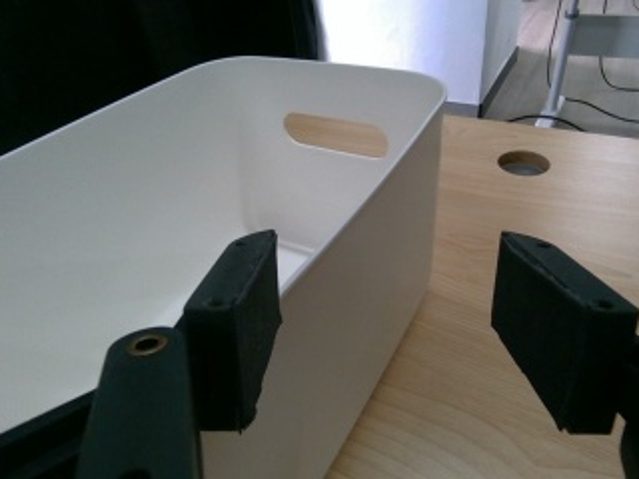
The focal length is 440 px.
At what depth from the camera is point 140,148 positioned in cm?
27.9

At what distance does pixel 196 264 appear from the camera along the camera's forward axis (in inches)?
13.42

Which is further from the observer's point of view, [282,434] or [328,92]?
[328,92]

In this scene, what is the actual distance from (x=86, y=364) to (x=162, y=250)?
0.085m

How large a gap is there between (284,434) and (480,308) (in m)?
0.184

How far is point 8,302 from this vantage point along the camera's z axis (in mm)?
239

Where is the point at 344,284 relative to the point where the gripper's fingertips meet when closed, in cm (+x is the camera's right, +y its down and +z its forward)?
(-0.7, 1.1, 5.5)

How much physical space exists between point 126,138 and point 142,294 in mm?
106

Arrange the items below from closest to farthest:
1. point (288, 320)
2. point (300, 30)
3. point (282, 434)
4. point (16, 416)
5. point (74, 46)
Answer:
point (288, 320) < point (282, 434) < point (16, 416) < point (74, 46) < point (300, 30)

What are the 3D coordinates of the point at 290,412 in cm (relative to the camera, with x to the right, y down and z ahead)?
(-1.0, 6.2, 15.6)

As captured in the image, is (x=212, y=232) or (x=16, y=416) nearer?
(x=16, y=416)

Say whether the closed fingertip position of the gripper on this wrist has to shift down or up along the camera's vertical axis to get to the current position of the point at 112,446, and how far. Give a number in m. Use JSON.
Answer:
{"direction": "down", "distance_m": 0.017}

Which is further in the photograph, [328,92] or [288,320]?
[328,92]

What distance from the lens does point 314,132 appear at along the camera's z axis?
53.4cm

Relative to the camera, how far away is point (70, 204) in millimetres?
252

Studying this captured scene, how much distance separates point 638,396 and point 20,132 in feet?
4.605

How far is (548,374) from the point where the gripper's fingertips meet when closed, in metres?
0.047

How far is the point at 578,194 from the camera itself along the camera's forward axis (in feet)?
1.224

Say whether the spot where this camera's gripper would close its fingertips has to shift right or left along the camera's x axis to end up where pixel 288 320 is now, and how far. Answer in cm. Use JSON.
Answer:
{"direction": "left", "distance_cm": 2.5}

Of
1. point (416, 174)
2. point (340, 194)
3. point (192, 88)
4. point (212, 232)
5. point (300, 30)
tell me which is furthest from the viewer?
point (300, 30)

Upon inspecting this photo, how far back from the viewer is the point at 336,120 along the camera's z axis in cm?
55.2

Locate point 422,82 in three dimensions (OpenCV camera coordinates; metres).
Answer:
(0.057, -0.087, 0.237)

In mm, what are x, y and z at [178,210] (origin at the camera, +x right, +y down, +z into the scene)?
(-99, -21, 315)

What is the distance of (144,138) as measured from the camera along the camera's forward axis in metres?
0.280

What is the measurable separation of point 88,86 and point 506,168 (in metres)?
1.266

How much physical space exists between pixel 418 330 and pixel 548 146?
0.281 metres

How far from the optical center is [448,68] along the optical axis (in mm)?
1759
